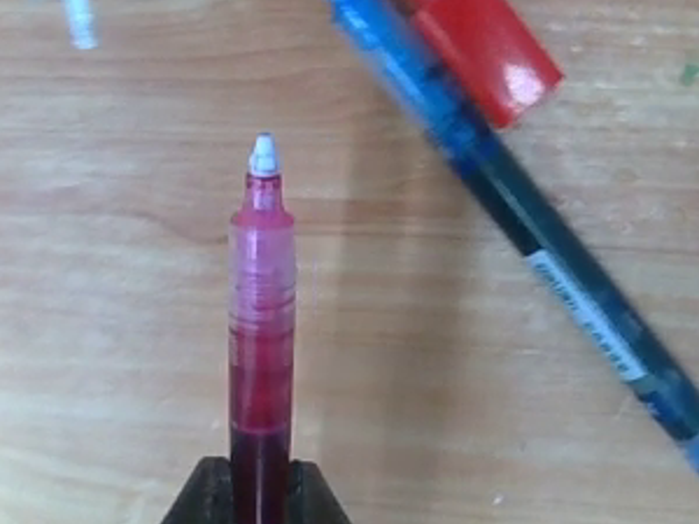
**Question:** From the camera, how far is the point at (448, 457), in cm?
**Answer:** 17.9 cm

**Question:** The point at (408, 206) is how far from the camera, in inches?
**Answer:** 6.6 in

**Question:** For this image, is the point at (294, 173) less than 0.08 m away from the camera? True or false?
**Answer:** false

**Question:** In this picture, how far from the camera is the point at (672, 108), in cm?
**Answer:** 16.2 cm

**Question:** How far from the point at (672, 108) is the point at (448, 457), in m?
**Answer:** 0.075 m

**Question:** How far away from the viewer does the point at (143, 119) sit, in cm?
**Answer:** 16.7 cm

